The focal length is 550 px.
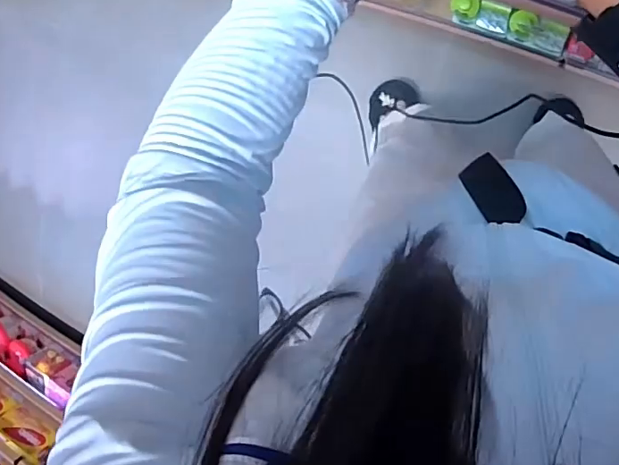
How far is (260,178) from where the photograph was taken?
33.0cm

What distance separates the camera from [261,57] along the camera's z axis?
313 mm

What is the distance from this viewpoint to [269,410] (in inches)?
7.04

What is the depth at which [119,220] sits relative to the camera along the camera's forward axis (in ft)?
0.922

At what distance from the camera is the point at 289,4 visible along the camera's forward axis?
318 mm

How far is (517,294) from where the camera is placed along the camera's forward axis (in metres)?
0.227

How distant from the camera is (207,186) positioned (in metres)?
0.296

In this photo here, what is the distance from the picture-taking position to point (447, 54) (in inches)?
55.45
